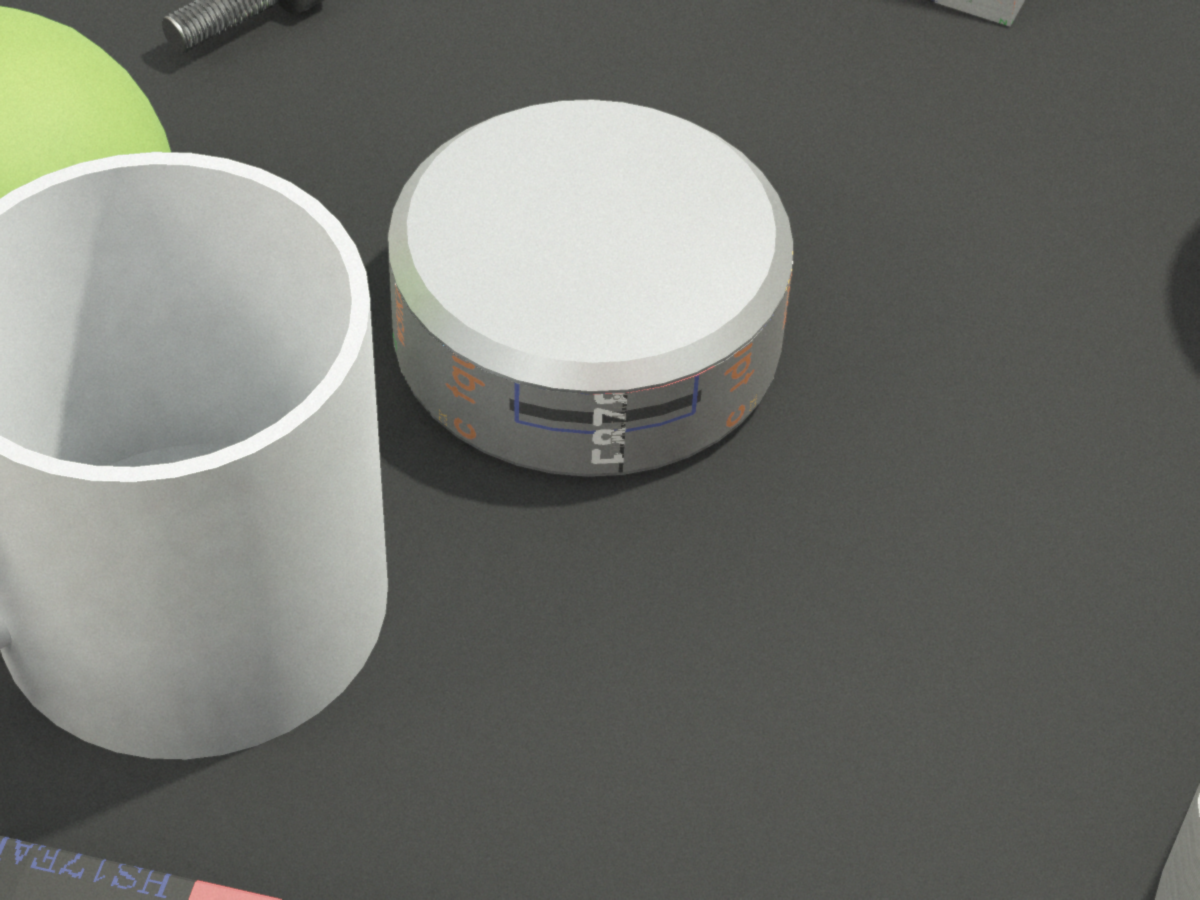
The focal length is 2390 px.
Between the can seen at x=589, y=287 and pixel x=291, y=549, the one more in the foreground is pixel x=291, y=549.
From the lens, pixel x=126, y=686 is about 44 centimeters away.
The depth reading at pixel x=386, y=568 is 48 centimeters.
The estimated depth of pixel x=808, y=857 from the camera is 44 centimeters.
